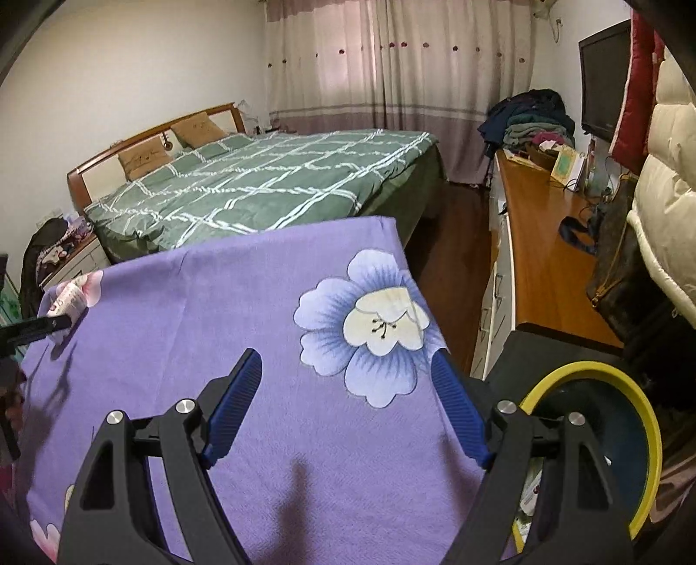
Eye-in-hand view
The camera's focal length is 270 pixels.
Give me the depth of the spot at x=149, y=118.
154.6cm

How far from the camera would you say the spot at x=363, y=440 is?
13.6cm

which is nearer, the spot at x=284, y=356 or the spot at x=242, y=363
The spot at x=242, y=363

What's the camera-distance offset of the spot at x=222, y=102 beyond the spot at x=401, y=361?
199.1cm

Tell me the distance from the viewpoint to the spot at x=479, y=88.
172.7cm

